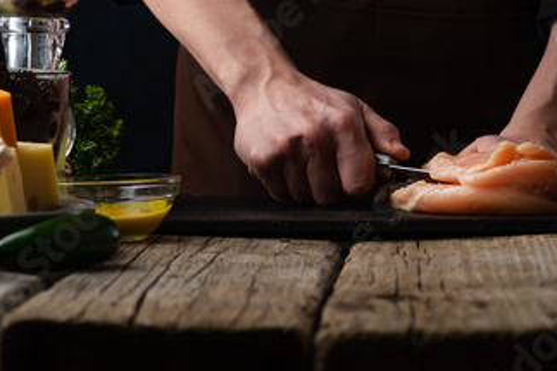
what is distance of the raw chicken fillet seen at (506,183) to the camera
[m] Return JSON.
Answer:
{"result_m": 1.103}
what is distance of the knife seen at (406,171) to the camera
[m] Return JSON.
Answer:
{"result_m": 1.173}
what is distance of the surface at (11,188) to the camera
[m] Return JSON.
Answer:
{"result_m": 0.984}
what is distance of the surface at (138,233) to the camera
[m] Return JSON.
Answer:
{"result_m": 1.031}
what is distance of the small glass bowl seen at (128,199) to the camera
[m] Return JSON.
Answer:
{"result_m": 1.034}
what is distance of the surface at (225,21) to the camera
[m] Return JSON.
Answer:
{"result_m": 1.219}
